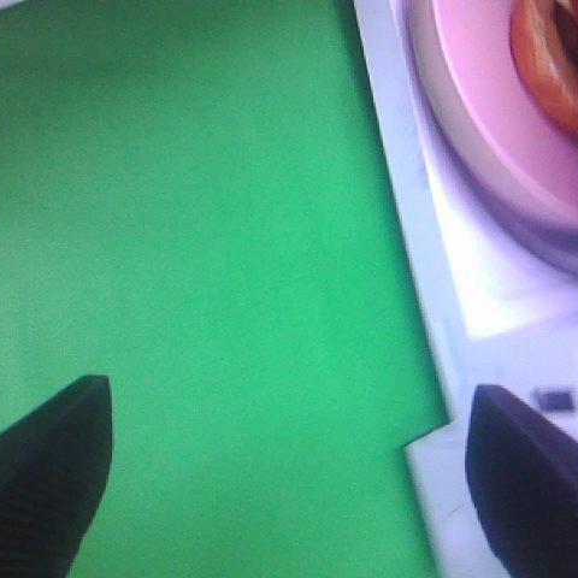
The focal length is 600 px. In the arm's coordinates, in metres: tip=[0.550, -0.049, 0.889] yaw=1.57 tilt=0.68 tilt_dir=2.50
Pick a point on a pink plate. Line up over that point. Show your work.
Pink plate: at (495, 135)
Spot straight below the gripper: (137, 393)
Gap right in the image ≈ 0.155 m
Gap up in the image ≈ 0.121 m
Image right, in the arm's axes = (cos(yaw), sin(yaw)) = (cos(1.57), sin(1.57)) = (0.001, 1.000)
Image up, in the arm's axes = (-sin(yaw), cos(yaw)) = (-1.000, 0.001)
Move = gap right * image right + gap up * image up = 0.155 * (0.001, 1.000) + 0.121 * (-1.000, 0.001) = (-0.121, 0.155) m
Target = tip + move = (0.550, -0.049) + (-0.121, 0.155) = (0.429, 0.106) m
Length of the move = sqrt((-0.121)^2 + 0.155^2) = 0.197 m
Lined up already (within 0.02 m)? 0.197 >= 0.02, so no
